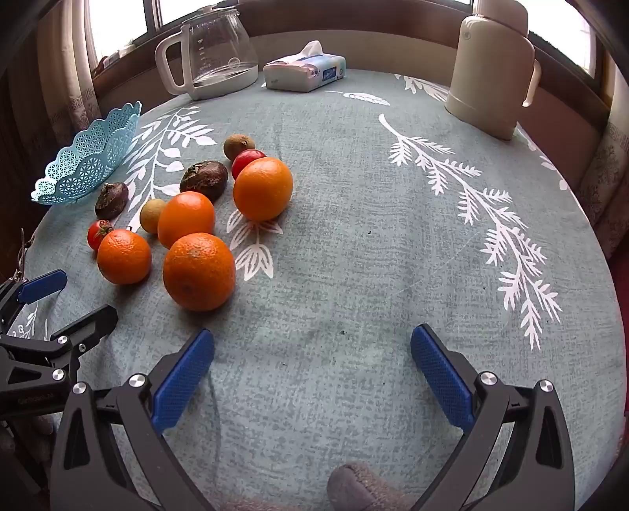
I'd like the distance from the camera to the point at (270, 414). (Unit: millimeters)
about 89 mm

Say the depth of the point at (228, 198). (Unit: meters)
about 0.174 m

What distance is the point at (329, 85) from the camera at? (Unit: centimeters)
about 33.8 cm

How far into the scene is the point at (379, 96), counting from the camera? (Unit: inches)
about 11.4 in

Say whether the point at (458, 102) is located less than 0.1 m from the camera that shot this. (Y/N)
N

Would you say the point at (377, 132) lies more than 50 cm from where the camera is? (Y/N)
N

